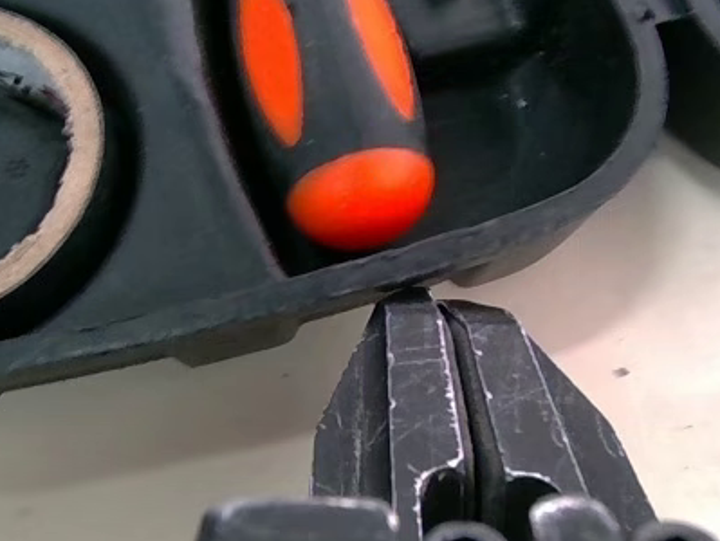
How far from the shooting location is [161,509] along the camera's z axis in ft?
0.358

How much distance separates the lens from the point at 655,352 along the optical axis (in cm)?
11.8

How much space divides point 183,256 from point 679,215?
8.8cm

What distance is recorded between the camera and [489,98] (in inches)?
5.22

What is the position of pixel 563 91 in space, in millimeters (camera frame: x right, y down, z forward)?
(36, -31, 124)

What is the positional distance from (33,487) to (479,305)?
0.073 metres

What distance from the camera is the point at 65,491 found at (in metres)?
0.110

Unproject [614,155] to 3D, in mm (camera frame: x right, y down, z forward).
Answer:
(36, -16, 101)

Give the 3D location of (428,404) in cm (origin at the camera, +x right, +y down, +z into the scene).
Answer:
(0.7, 1.3, 7.0)

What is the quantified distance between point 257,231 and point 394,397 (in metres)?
0.042

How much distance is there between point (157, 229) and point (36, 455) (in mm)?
41

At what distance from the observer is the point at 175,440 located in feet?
0.372

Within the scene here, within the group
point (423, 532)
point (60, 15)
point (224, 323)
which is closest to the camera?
point (423, 532)

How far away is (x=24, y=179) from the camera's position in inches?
4.38

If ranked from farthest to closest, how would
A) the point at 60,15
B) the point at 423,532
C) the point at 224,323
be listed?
the point at 60,15
the point at 224,323
the point at 423,532

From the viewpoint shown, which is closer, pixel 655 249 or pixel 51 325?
pixel 51 325

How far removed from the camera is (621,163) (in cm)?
10.0

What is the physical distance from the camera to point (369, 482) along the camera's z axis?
64mm

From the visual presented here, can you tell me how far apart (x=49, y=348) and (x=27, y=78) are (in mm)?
47

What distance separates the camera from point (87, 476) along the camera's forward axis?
11.1 cm

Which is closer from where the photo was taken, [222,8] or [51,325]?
[51,325]

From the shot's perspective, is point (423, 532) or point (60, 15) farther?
point (60, 15)

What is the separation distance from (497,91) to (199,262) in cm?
6.5
